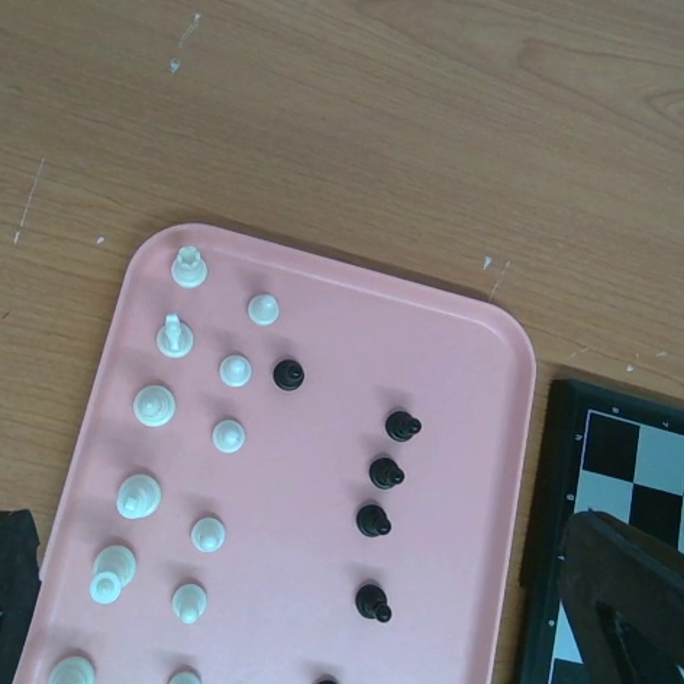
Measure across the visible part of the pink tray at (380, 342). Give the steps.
True size ≈ 22.1 cm
Edge pixels: (76, 446), (508, 548)
Size in pixels = √((508 − 76)² + (548 − 446)²) = 444 px
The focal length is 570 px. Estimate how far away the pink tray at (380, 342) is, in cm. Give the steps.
Depth = focal length × true size ÷ size in pixels = 570 × 22.1 ÷ 444 = 28.4 cm
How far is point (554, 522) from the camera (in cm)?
29.3
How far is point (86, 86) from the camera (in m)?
0.30
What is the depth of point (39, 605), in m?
0.25
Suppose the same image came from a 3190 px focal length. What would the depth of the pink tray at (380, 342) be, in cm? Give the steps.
Depth = focal length × true size ÷ size in pixels = 3190 × 22.1 ÷ 444 = 158.8 cm
